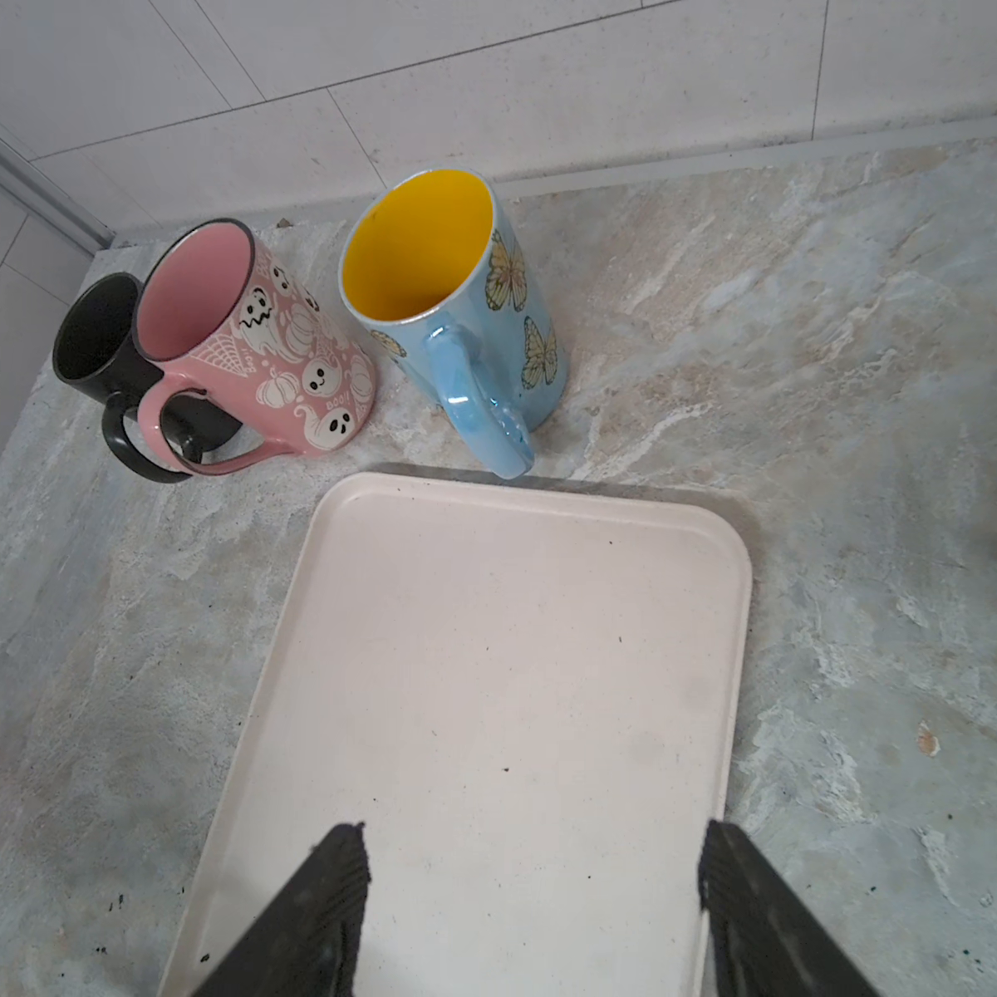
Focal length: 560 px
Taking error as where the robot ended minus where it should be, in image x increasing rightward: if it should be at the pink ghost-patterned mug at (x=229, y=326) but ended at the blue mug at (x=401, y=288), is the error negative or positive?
positive

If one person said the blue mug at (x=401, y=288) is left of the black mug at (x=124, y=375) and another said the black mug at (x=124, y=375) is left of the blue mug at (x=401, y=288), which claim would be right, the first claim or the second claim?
the second claim

